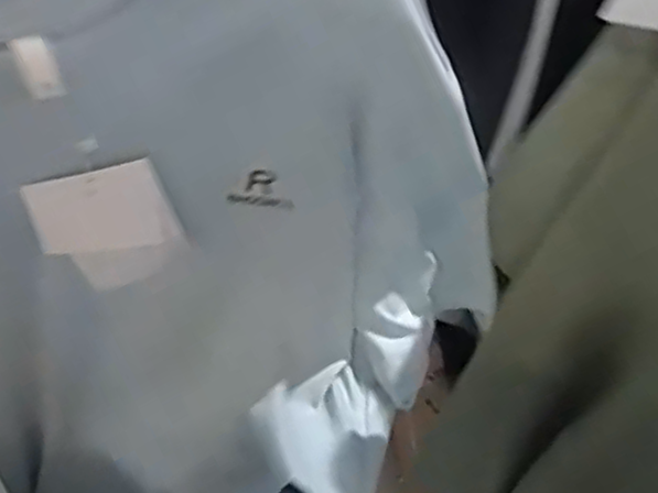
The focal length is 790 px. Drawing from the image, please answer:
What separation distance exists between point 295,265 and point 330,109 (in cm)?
13.8

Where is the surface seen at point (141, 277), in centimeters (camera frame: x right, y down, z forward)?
(-13.1, 2.2, 55.3)

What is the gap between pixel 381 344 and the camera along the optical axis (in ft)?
1.789

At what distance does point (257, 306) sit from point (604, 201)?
246 millimetres

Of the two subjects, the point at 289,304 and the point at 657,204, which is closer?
the point at 657,204

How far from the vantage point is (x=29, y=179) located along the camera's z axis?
0.454 m

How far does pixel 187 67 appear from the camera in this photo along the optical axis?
1.327ft

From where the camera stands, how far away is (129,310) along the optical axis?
568 millimetres

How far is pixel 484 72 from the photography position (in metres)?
0.615

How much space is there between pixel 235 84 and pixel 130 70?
5.4 cm

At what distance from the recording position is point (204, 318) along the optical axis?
1.893 feet

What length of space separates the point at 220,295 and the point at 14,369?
15.6cm

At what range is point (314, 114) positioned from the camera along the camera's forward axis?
445mm

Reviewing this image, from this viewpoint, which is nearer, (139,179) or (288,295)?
(139,179)

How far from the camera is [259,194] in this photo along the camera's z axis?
0.515m

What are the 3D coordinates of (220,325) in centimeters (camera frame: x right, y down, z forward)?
(-7.9, 5.8, 57.7)

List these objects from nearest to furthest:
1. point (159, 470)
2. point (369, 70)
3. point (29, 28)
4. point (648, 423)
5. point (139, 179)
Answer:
point (29, 28) → point (369, 70) → point (139, 179) → point (648, 423) → point (159, 470)

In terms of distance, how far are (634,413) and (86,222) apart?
0.385m

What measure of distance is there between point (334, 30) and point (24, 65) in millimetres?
152

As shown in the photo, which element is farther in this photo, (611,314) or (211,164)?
(611,314)

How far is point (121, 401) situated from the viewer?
1.950ft

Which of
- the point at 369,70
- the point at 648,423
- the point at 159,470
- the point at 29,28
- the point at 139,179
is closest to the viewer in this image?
the point at 29,28

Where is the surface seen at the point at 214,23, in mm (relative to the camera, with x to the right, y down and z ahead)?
(-55, -108, 381)
